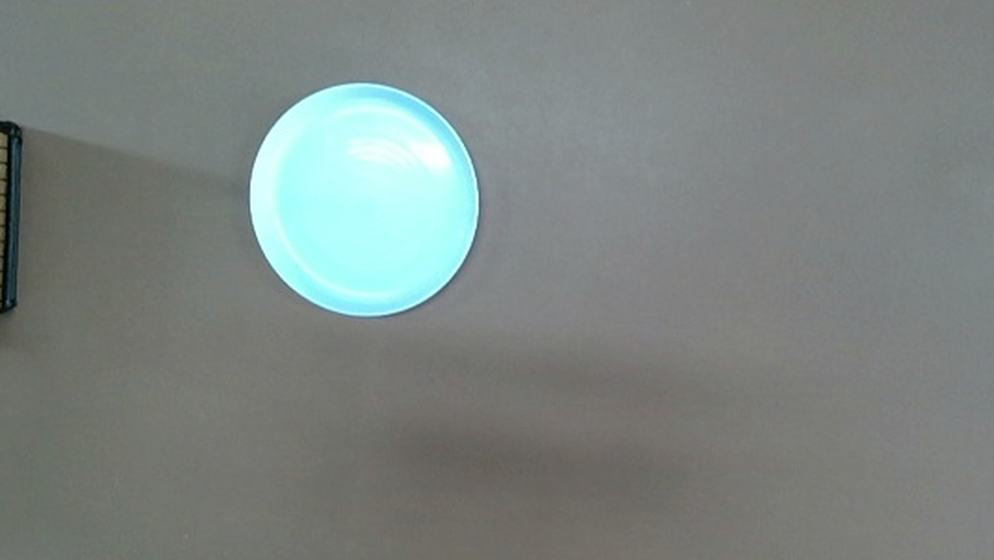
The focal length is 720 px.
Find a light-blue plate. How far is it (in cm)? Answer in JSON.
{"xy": [363, 179], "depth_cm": 58.5}
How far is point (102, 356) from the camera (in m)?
0.618
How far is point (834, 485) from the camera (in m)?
0.623
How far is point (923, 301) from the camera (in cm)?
59.6
